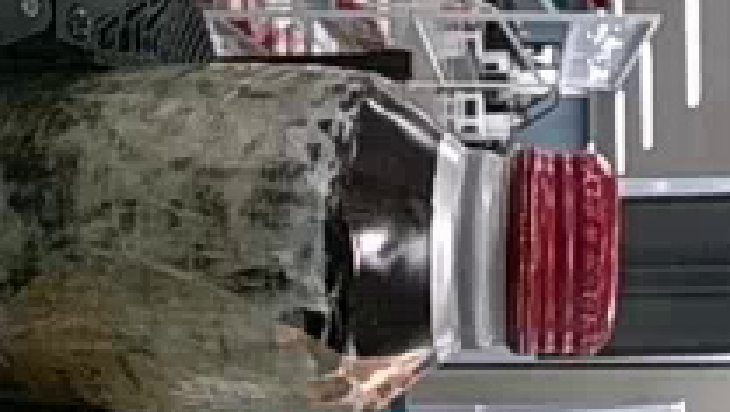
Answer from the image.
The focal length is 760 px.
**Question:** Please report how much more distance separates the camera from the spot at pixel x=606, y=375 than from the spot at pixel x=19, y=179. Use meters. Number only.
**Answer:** 2.013

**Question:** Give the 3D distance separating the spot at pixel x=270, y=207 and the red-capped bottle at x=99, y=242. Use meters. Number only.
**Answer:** 0.029

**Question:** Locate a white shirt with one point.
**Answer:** white shirt not found

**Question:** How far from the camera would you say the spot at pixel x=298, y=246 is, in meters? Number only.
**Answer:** 0.121

